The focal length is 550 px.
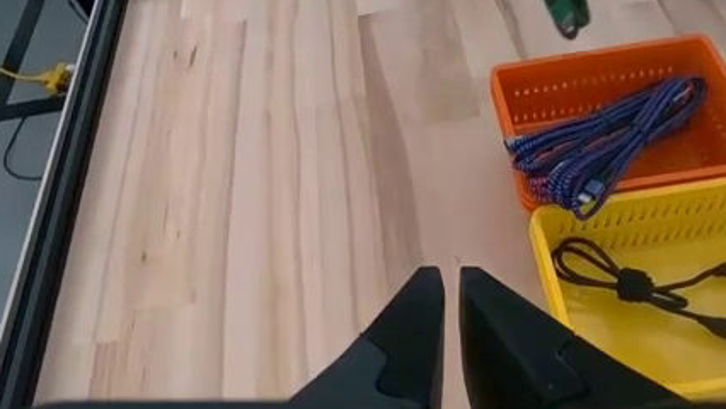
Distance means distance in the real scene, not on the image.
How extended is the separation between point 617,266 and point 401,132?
8.04 inches

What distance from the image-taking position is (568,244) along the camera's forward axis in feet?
1.106

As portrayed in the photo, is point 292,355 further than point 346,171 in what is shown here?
No

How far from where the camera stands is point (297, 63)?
520mm

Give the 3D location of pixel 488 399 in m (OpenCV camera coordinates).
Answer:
(0.019, 0.030, 0.083)

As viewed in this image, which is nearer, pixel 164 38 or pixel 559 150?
pixel 559 150

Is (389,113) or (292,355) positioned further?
(389,113)

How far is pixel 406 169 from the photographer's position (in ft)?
1.424

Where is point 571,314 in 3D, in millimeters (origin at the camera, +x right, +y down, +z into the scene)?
(131, 69, 336)

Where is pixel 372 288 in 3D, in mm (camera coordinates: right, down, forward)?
(7, 59, 386)

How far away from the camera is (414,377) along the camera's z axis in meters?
0.064

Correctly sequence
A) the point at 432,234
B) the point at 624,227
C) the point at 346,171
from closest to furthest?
the point at 624,227 → the point at 432,234 → the point at 346,171

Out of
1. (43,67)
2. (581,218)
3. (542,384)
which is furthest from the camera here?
(43,67)

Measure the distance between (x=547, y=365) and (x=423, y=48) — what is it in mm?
469

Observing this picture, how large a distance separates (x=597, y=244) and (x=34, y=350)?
389mm

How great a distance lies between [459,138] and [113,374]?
303 mm

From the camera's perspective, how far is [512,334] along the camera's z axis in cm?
7.4

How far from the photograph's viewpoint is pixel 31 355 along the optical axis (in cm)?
39.6

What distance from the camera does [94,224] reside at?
45.9cm

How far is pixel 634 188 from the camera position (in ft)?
1.019

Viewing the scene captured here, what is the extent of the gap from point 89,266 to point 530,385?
43.9 cm

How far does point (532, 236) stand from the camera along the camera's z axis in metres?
0.314

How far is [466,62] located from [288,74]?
0.163m
